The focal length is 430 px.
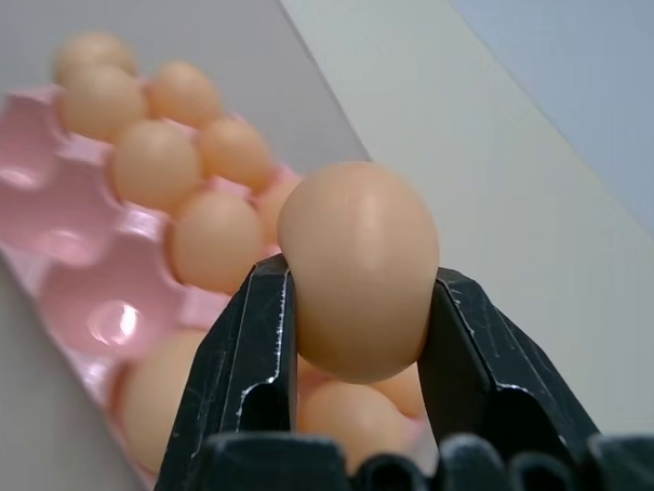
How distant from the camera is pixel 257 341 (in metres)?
0.06

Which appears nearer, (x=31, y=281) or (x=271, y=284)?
(x=271, y=284)

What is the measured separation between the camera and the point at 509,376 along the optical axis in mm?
61

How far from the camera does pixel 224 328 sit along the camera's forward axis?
6.8 centimetres

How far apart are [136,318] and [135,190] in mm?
57

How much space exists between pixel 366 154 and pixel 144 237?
218 millimetres

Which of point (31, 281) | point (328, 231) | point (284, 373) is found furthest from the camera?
point (31, 281)

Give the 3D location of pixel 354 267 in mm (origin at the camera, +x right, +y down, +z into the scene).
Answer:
(5, 4, 77)

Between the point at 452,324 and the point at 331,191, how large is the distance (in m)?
0.04

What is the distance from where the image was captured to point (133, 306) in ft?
0.58

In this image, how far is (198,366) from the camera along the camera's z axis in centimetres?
6.3

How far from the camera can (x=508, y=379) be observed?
0.06 m

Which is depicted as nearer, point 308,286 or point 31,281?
point 308,286

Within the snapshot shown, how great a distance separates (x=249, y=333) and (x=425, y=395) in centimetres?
3.8

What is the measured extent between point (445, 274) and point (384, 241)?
0.60 inches

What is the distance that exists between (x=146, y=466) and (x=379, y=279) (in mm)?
112

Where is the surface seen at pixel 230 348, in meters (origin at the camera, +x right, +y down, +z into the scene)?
(-0.014, 0.016, 0.064)

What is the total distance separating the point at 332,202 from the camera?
85 millimetres

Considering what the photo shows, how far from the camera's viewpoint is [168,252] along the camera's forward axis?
181 millimetres

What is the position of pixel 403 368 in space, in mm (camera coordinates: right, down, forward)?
(15, 24, 83)

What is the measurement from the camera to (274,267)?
8.2 centimetres

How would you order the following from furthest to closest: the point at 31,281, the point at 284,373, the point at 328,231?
the point at 31,281
the point at 328,231
the point at 284,373

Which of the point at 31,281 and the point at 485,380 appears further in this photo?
the point at 31,281
